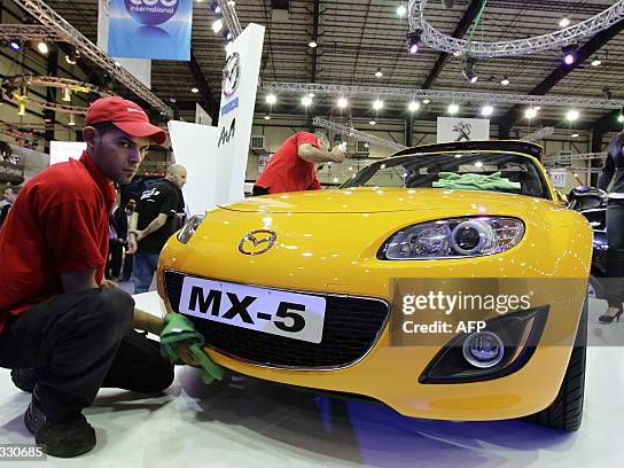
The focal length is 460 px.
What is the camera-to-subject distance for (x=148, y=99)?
13.2 metres

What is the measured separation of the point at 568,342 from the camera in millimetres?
1235

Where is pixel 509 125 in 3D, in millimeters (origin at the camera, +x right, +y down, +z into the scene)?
(7945, -4352, 18395)

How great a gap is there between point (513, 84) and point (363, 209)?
53.3 ft

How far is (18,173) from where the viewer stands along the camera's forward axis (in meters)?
10.2

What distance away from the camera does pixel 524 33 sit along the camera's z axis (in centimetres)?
1194

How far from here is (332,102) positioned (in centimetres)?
1828

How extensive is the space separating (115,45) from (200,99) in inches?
513

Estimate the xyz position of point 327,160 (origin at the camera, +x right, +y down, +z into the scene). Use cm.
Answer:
(11, -50, 314)

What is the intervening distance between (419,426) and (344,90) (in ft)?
39.5

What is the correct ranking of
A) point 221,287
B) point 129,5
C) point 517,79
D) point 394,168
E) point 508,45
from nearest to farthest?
point 221,287
point 394,168
point 129,5
point 508,45
point 517,79

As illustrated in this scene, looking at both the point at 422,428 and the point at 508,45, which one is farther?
the point at 508,45

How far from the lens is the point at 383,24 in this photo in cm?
1197

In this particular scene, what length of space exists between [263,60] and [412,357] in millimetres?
14194

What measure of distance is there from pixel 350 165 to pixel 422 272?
18884 mm

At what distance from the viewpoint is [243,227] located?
4.93 ft

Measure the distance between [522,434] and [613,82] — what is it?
1734 centimetres

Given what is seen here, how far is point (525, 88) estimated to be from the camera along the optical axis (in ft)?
51.4

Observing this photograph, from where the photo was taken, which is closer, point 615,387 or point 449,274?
point 449,274

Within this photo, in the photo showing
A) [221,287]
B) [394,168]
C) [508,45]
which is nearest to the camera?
[221,287]

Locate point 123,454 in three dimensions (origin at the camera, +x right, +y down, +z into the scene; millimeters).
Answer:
(-526, 616, 1311)

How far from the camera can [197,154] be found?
16.9ft
